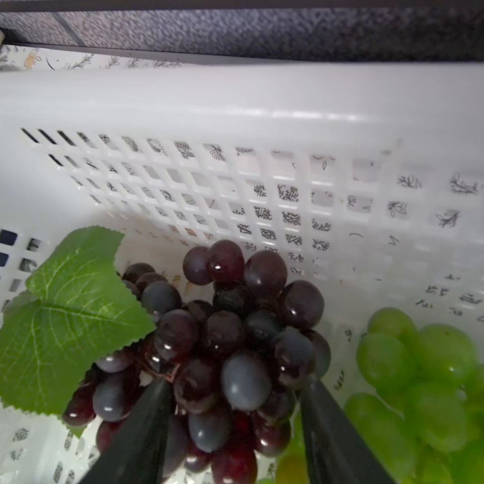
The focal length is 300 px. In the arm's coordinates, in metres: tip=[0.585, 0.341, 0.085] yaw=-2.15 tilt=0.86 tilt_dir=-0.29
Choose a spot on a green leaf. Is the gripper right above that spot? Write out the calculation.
Green leaf: pixel (61, 323)
Spot straight below the gripper: (234, 391)
Error right in the picture ≈ -0.076 m
Error up in the picture ≈ 0.021 m
Picture right, in the arm's axes = (cos(yaw), sin(yaw)) = (cos(-2.15), sin(-2.15)) = (-0.547, -0.837)
Picture up, in the arm's axes = (-sin(yaw), cos(yaw)) = (0.837, -0.547)
Move = error right × picture right + error up × picture up = -0.076 × (-0.547, -0.837) + 0.021 × (0.837, -0.547) = (0.059, 0.052) m
Goal = tip + move = (0.585, 0.341) + (0.059, 0.052) = (0.644, 0.393) m
Length of the move = √(0.059² + 0.052²) = 0.079 m
Lined up (within 0.02 m)? 0.079 ≥ 0.02, so no
